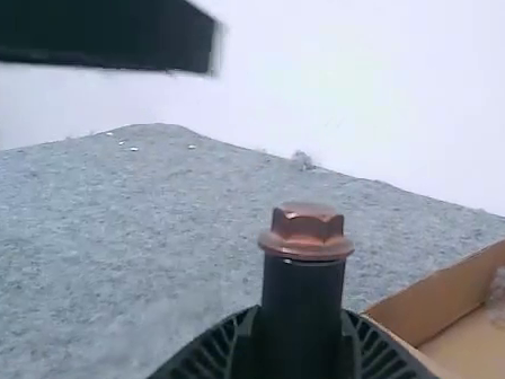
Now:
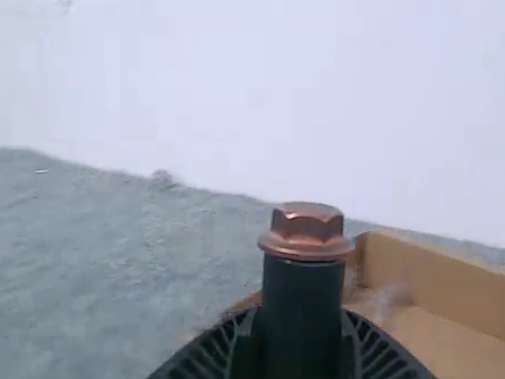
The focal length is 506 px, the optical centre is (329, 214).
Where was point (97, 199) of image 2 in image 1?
[242, 176]
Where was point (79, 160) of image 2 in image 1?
[224, 139]
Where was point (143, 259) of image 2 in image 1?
hidden
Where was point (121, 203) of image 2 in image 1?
[263, 181]
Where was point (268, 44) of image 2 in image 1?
[421, 25]
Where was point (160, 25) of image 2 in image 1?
[312, 7]
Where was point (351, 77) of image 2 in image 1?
out of view
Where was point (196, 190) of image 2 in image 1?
[333, 173]
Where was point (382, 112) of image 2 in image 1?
out of view
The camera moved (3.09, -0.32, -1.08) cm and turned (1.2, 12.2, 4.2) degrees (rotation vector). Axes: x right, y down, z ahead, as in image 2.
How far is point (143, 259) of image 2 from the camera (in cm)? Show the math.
In image 1: hidden, so can't triangulate
Estimated depth ≈ 42.0 cm
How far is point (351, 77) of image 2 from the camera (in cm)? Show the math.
In image 1: out of view, so can't triangulate
Estimated depth ≈ 49.4 cm
